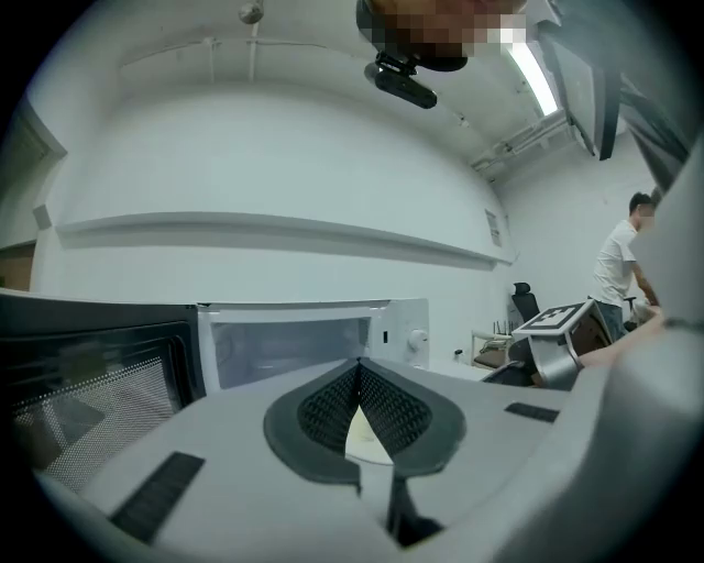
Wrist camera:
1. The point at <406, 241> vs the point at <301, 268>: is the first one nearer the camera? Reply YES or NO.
NO
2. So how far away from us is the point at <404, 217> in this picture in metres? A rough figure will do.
1.2 metres
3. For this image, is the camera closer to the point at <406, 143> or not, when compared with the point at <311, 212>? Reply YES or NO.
NO
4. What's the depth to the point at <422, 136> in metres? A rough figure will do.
1.6 metres
